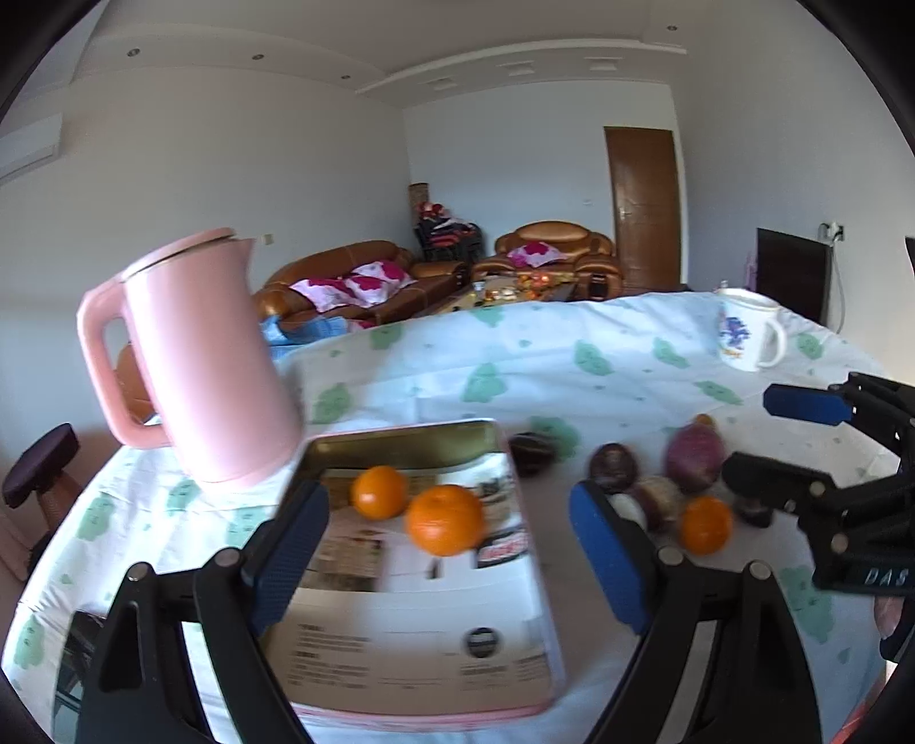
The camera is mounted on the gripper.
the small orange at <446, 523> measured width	46 millimetres
